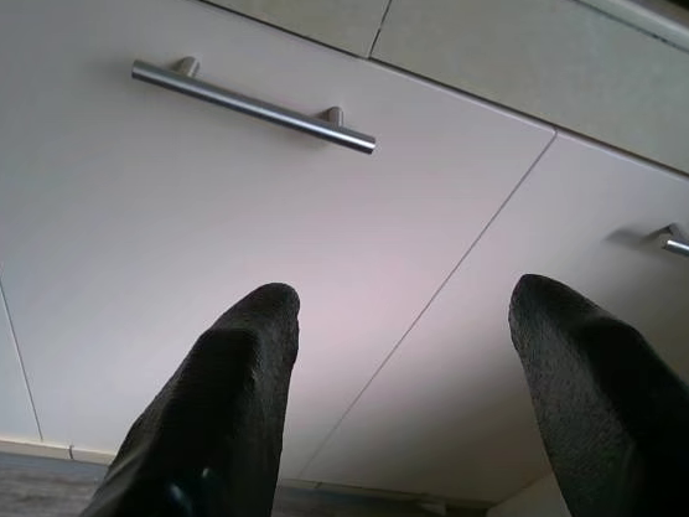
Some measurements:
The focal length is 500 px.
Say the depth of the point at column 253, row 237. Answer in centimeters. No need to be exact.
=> 42 centimeters
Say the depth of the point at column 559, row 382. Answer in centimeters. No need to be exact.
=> 8 centimeters
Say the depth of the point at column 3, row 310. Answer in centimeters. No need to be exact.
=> 52 centimeters
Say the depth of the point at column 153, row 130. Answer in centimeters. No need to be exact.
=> 35 centimeters
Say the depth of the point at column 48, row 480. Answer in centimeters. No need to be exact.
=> 74 centimeters
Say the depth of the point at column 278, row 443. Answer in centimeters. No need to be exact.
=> 8 centimeters
